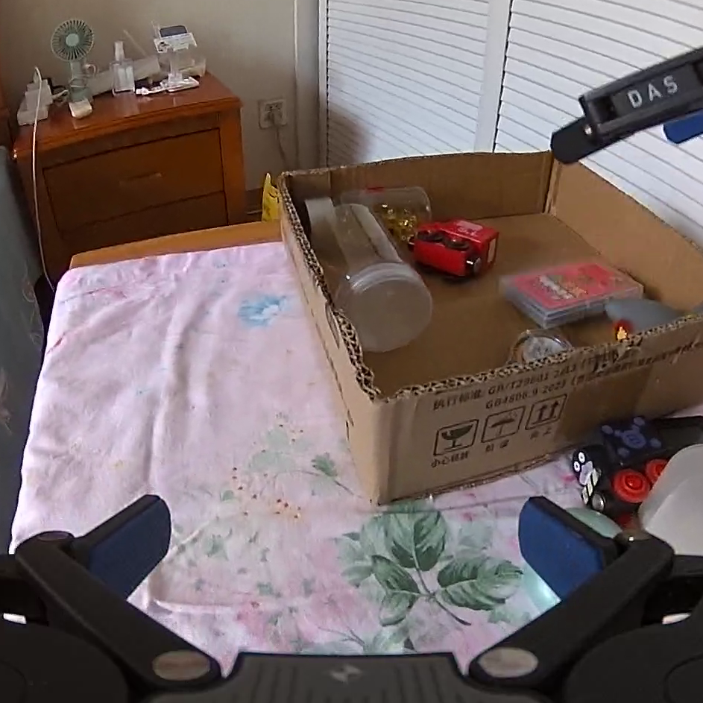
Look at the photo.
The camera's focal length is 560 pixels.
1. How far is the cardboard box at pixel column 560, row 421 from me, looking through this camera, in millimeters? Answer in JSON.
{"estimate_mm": 263}
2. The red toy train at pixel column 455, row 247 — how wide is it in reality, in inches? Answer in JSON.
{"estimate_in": 2.4}
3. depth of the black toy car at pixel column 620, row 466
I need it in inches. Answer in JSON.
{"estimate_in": 9.9}
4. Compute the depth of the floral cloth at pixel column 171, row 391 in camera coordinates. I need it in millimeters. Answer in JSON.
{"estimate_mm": 327}
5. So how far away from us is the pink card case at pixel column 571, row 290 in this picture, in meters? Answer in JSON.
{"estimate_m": 0.349}
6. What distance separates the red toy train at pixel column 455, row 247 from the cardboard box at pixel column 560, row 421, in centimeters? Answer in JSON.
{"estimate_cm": 15.8}
